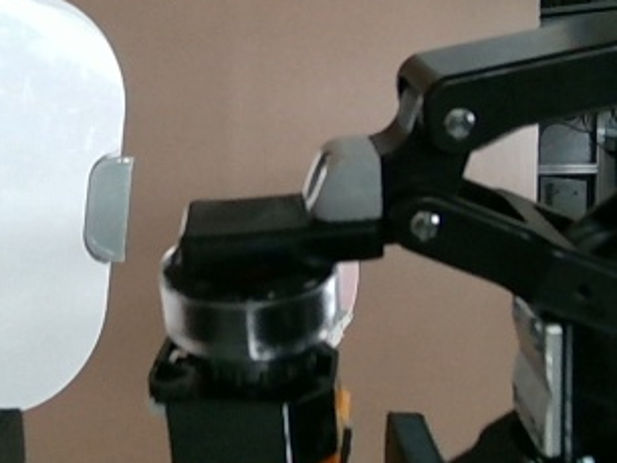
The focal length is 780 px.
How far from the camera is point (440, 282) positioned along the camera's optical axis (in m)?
1.107

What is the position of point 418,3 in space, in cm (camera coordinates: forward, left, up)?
(102.8, -14.5, 30.4)

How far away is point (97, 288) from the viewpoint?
46.8 cm

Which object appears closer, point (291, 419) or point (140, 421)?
point (291, 419)

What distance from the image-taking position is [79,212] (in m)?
0.454

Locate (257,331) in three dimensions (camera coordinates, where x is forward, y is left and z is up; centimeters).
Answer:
(13.1, 0.9, -1.6)

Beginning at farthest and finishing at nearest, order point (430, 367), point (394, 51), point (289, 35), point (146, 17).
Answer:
point (430, 367) > point (394, 51) > point (289, 35) > point (146, 17)

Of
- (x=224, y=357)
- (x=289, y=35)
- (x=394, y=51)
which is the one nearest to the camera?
(x=224, y=357)

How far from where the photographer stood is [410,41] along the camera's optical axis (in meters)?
1.020

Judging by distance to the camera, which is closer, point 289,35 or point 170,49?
point 170,49

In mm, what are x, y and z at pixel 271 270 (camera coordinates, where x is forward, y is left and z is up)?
(133, 7, -6)

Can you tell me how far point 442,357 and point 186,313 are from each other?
1.026 m

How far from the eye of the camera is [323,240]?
0.133m

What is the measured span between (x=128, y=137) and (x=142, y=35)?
92mm

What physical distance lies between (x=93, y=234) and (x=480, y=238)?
35.5 centimetres

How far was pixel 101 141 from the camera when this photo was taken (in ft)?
1.515

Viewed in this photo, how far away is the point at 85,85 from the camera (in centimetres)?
45.0

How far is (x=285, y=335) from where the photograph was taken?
0.436ft

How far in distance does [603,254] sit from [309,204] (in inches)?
2.26

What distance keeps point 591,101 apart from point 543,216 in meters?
0.037

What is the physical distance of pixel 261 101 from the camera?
797mm

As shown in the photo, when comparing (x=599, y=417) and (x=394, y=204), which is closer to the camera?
(x=394, y=204)

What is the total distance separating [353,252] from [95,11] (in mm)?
560
